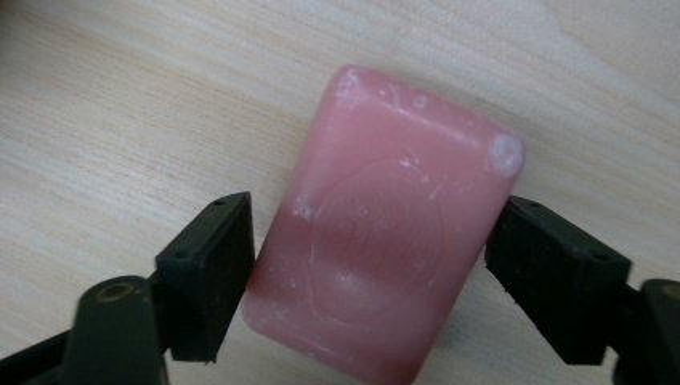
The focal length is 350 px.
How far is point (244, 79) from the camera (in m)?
0.113
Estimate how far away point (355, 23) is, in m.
0.108
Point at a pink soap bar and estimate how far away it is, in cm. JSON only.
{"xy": [409, 164], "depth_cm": 7.3}
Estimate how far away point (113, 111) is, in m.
0.118
